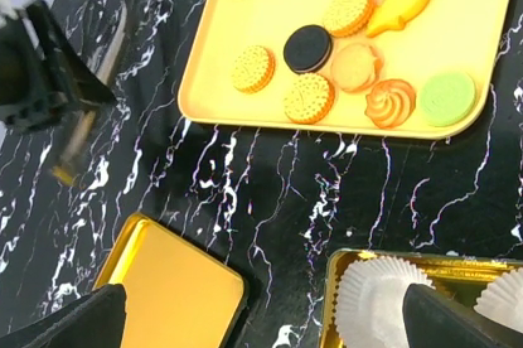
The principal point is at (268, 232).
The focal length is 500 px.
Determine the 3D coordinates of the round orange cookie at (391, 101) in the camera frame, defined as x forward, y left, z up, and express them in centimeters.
(39.1, -9.7, 10.4)
